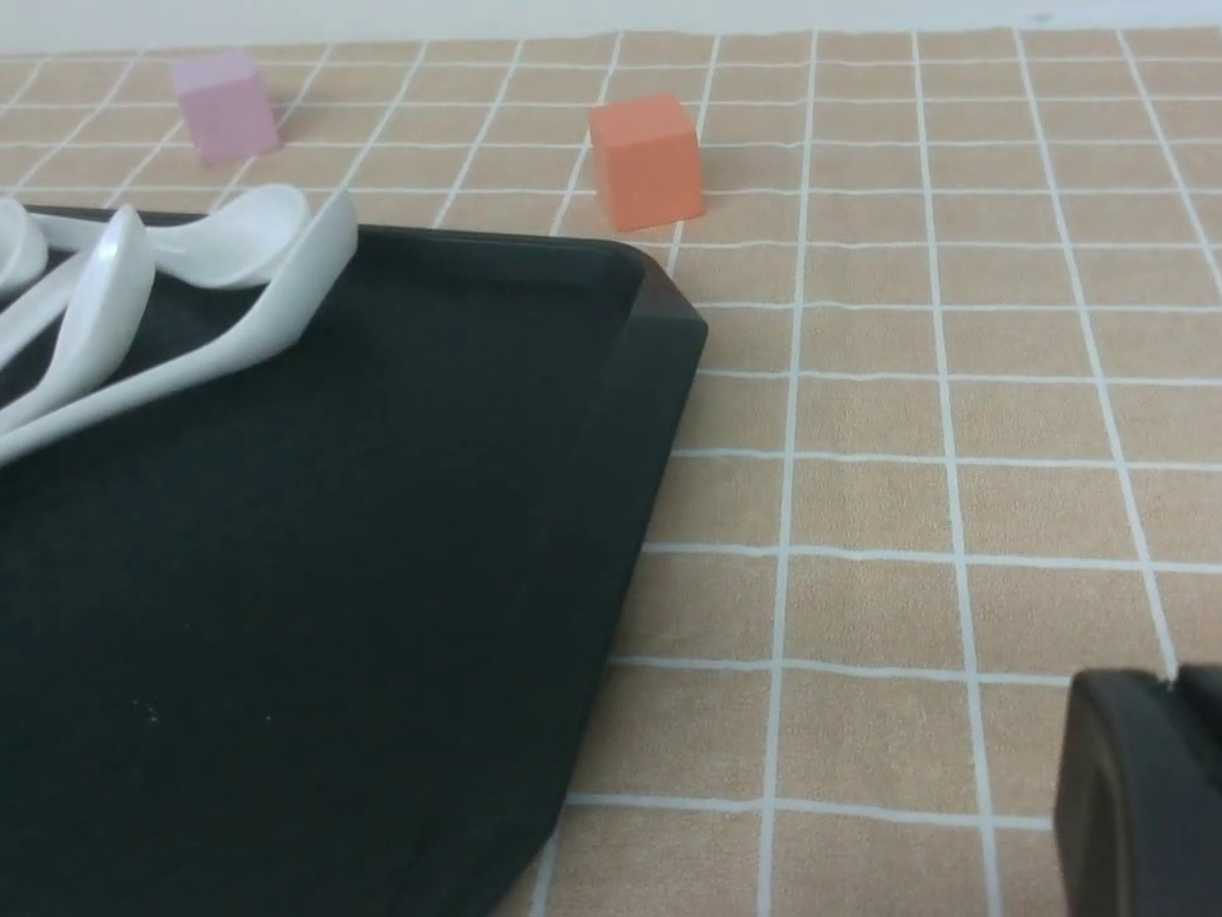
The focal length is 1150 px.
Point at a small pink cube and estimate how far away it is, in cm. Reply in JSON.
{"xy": [225, 105], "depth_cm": 49.0}
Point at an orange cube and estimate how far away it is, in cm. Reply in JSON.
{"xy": [646, 161], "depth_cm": 42.9}
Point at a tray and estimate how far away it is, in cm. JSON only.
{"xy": [237, 637], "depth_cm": 30.9}
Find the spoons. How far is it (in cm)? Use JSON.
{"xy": [84, 320], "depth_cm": 38.0}
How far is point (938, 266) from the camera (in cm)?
41.6
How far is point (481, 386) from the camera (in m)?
0.379
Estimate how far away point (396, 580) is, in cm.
32.0
